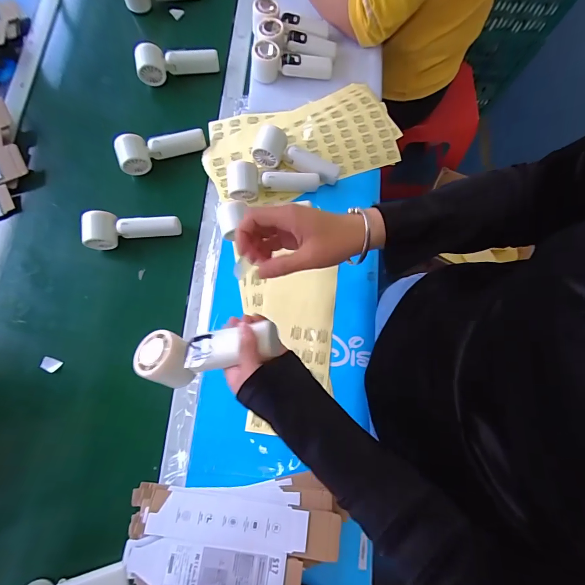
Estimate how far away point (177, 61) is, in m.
0.668
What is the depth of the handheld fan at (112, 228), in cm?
60.2
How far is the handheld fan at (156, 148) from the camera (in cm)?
64.5
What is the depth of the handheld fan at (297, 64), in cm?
69.1
